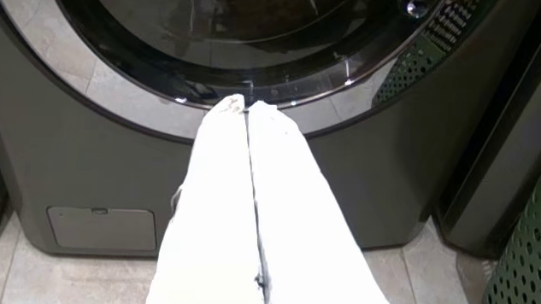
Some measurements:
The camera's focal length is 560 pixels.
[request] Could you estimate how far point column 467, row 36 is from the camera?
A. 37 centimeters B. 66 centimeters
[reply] B
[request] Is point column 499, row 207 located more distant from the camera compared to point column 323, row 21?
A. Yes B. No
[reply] A
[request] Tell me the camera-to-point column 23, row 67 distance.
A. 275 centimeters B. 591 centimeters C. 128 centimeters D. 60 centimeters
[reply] D
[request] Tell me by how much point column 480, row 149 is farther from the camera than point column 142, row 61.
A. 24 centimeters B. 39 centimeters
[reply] A
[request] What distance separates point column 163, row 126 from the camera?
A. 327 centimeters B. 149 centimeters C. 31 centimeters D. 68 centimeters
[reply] D
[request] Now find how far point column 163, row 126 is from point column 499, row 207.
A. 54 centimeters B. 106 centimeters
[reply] A
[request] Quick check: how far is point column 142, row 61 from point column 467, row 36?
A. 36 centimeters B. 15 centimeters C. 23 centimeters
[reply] A
